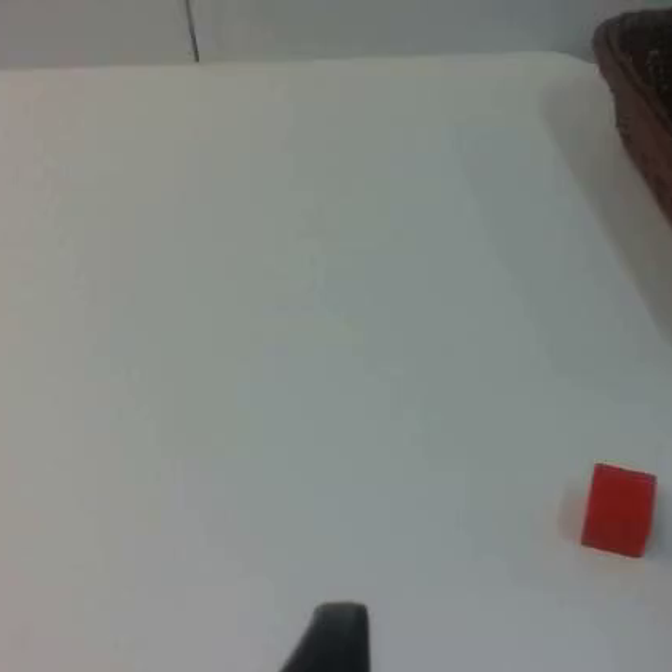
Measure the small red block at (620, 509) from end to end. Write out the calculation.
Real size ≈ 3.9 cm
Endpoints: (612, 551), (628, 470)
Size in the image = √((628 − 612)² + (551 − 470)²) = 83 px
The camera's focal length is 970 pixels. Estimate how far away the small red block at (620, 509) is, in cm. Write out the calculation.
Distance from the camera = focal length × real size ÷ size in the image = 970 × 3.9 ÷ 83 = 45.6 cm
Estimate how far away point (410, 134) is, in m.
0.678
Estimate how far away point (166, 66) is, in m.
0.728
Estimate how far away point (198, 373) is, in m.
0.533
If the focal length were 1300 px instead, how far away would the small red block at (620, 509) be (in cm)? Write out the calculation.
Distance from the camera = focal length × real size ÷ size in the image = 1300 × 3.9 ÷ 83 = 61.1 cm
